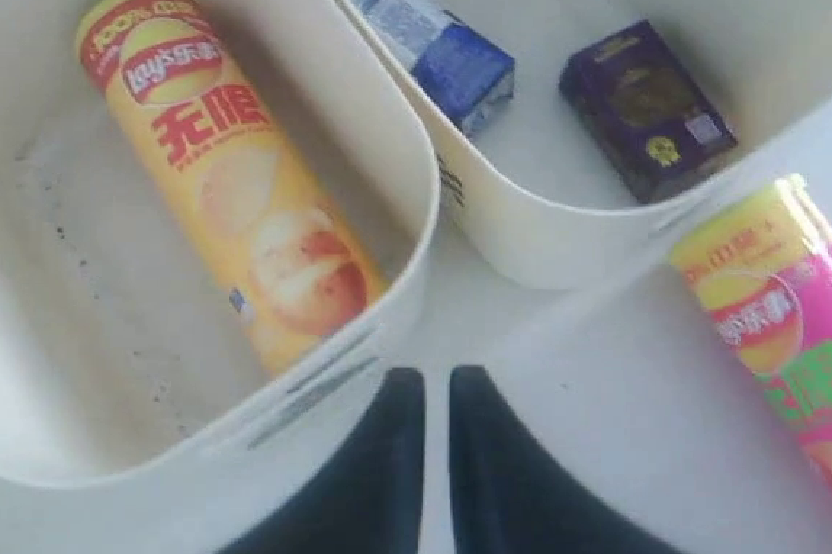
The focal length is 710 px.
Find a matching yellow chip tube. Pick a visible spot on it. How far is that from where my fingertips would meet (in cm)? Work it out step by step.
Where the fingertips would meet: at (445, 469), depth ≈ 12.0 cm
Matching yellow chip tube: at (237, 182), depth ≈ 32.0 cm
Forward = object depth - fingertip depth = 32.0 - 12.0 = 20.0 cm
Right of the fingertips ≈ -9.0 cm
Down from the fingertips ≈ -7.5 cm
Distance = sqrt(forward^2 + right^2 + down^2) = sqrt(20.0^2 + (-9.0)^2 + (-7.5)^2) = 23.2 cm
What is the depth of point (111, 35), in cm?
35.0
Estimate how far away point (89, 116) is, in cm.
41.0
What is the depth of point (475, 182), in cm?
26.0
